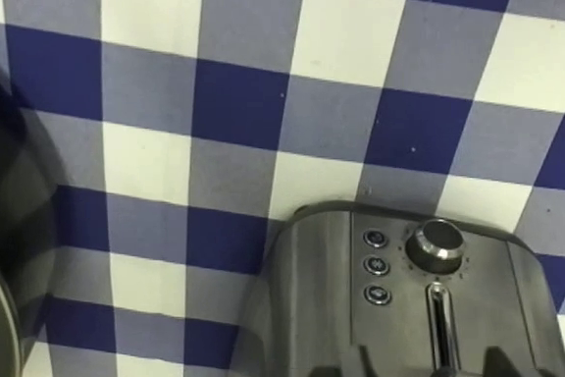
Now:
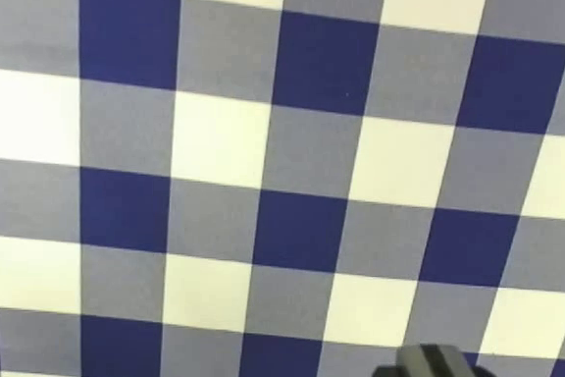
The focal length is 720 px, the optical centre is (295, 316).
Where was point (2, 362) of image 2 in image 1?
out of view
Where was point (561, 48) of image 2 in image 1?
out of view
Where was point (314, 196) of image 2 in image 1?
out of view
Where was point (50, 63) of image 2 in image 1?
out of view
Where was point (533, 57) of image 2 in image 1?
out of view
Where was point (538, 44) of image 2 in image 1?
out of view
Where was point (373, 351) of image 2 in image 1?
out of view
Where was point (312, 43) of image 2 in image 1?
out of view
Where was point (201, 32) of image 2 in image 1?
out of view
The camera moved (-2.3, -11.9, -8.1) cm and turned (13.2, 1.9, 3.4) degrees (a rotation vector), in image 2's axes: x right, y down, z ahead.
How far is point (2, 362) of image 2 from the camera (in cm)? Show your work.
Match in image 1: out of view, so can't triangulate
Depth by eye: about 40.2 cm
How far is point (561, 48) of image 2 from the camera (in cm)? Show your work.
Match in image 1: out of view, so can't triangulate
Depth by eye: about 32.8 cm
